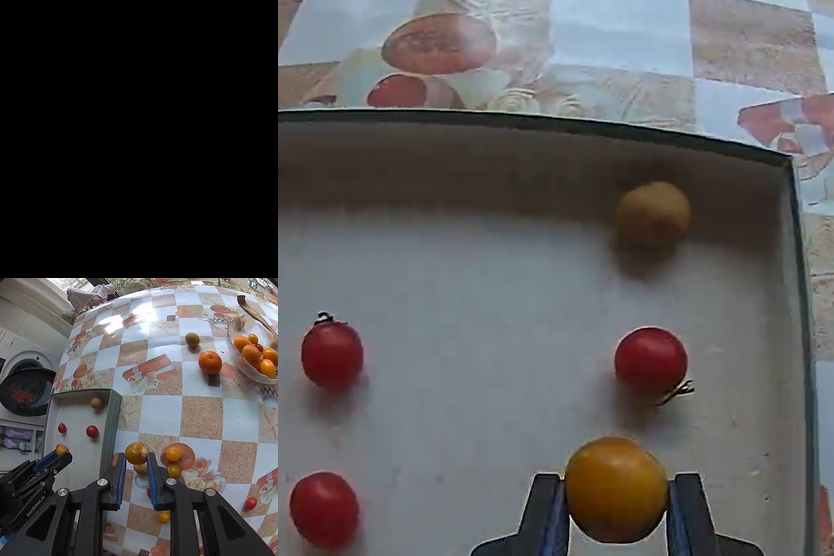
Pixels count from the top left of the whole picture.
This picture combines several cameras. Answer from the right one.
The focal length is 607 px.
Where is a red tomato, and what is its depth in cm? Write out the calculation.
Location: (649, 359)
Opposite edges: (626, 334), (675, 391)
Apparent span = √((675 - 626)² + (391 - 334)²) = 75 px
Physical span ≈ 2.3 cm
Distance from the camera = focal length × physical span / apparent span = 607 × 2.3 / 75 = 18.6 cm
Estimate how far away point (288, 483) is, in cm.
17.6
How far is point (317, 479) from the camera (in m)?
0.162
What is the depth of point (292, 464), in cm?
17.8
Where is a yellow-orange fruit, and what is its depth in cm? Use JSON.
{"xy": [616, 488], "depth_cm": 11.1}
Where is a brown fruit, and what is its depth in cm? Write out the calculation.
Location: (653, 217)
Opposite edges: (615, 215), (690, 215)
Apparent span = 690 - 615 = 75 px
Physical span ≈ 2.6 cm
Distance from the camera = focal length × physical span / apparent span = 607 × 2.6 / 75 = 21.0 cm
